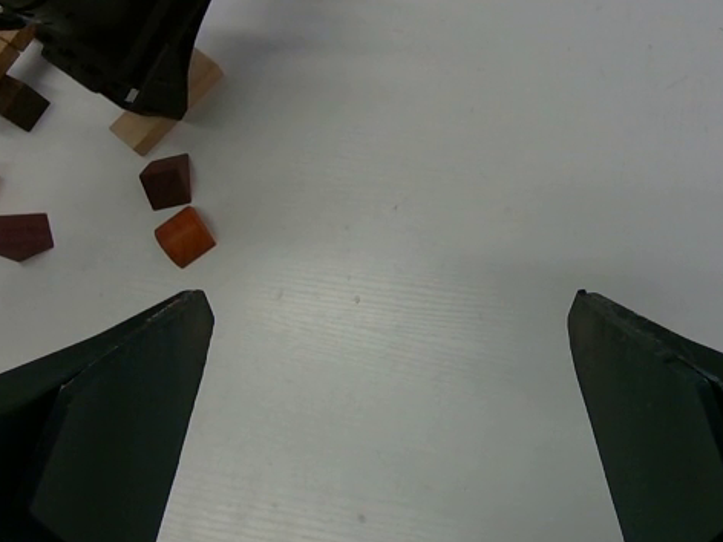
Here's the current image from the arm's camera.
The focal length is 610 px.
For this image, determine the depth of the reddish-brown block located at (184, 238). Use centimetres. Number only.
40.8
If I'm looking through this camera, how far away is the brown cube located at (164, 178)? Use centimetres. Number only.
42.1
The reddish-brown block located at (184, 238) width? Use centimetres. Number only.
3.2
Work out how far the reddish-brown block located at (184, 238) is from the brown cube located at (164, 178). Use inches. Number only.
1.9
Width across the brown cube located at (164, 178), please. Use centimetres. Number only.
3.2
